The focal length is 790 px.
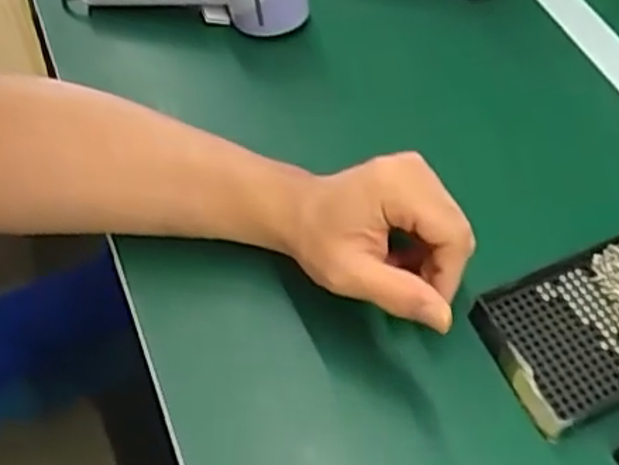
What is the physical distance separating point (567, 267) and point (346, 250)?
0.506 feet

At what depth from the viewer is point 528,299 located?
467 mm

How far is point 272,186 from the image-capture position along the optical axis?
17.78 inches

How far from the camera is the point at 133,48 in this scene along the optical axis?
640 mm

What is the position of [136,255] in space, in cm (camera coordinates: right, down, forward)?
(-10.6, 1.4, 48.9)

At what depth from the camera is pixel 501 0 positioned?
664mm

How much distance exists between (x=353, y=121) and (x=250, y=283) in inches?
8.87

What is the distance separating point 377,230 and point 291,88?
0.256m

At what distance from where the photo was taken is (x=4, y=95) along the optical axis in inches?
18.14

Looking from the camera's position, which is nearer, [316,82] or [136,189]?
[136,189]

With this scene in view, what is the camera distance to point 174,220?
0.471 metres

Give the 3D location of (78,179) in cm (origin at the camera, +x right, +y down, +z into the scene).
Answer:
(-13.3, -3.1, 46.2)

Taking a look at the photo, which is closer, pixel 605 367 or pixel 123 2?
pixel 605 367

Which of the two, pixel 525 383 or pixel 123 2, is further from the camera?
pixel 123 2

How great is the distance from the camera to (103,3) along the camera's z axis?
0.633 meters

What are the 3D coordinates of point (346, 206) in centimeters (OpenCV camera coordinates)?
(2.0, -1.4, 42.1)

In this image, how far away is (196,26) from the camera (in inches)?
24.78

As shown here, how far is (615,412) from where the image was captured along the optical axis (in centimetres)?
43.1

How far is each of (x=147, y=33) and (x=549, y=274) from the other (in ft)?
1.205

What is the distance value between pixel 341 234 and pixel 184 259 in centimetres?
11.4

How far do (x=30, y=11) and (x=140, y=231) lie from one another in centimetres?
27.8
